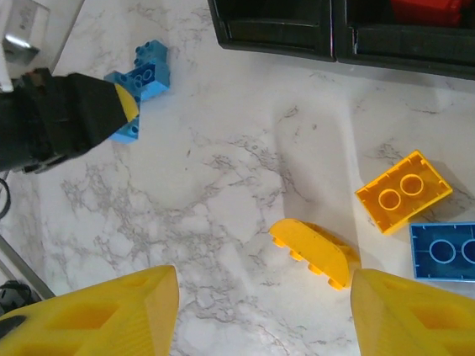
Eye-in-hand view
Operator: If the photo were rotated 180 degrees, which side of the curved yellow lego at (314, 250) would the upturned blue lego at (469, 250) be on, right or left?
Robot: left
Operator: Suppose the upturned blue lego at (469, 250) is dragged straight away from the curved yellow lego at (314, 250). Which way does it move in the camera's view, left or right?
Robot: right
Operator: Which edge of the image, right or left, is the upturned yellow lego at (404, 189) closer to than the gripper is?
Robot: right
